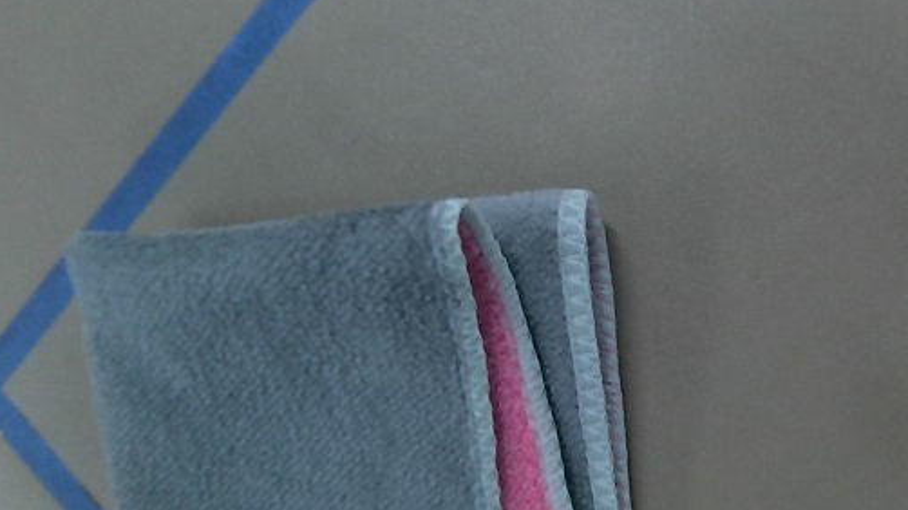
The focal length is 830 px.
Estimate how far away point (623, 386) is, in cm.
21.1
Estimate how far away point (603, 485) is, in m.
0.200
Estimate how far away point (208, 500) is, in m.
0.213
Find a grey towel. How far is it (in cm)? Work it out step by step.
Pixel: (360, 407)
Edges: (117, 503), (625, 460)
Apparent size = sqrt((625 - 117)^2 + (503 - 460)^2) = 510 px
Actual size: about 13.5 cm
Distance from the camera = focal length * actual size / apparent size = 830 * 13.5 / 510 = 22.0 cm
